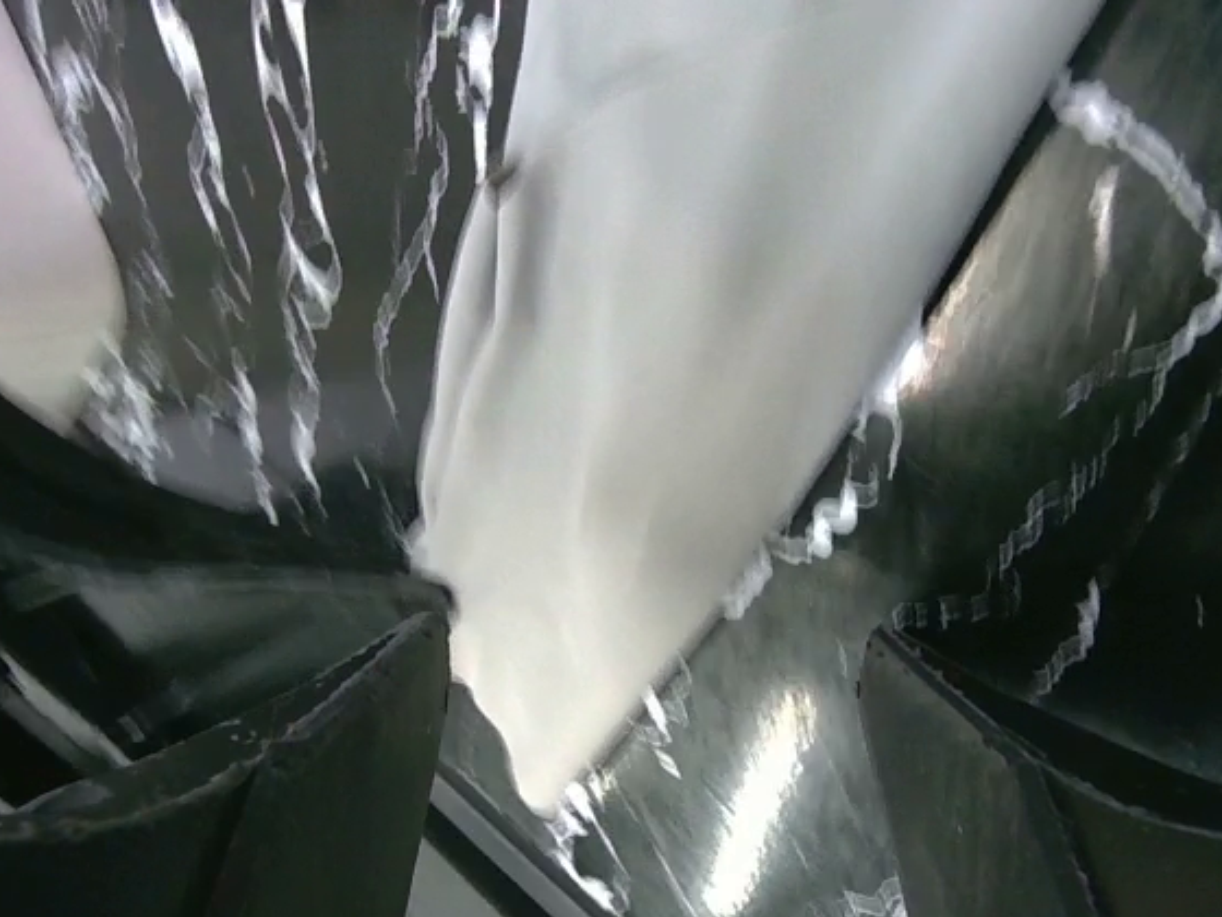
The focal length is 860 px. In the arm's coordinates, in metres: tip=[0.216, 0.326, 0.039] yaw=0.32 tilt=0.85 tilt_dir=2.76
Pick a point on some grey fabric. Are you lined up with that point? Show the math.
Grey fabric: at (747, 184)
Going straight down, the gripper lands at: (739, 593)
Gap right in the picture ≈ 0.002 m
Gap up in the picture ≈ 0.075 m
Picture right, in the arm's axes = (cos(yaw), sin(yaw)) = (cos(0.32), sin(0.32)) = (0.949, 0.315)
Picture up, in the arm's axes = (-sin(yaw), cos(yaw)) = (-0.315, 0.949)
Move = gap right × picture right + gap up × picture up = 0.002 × (0.949, 0.315) + 0.075 × (-0.315, 0.949) = (-0.022, 0.072) m
Target = tip + move = (0.216, 0.326) + (-0.022, 0.072) = (0.194, 0.398) m
Length of the move = √((-0.022)² + 0.072²) = 0.075 m
Lined up (within 0.02 m)? 0.075 ≥ 0.02, so no
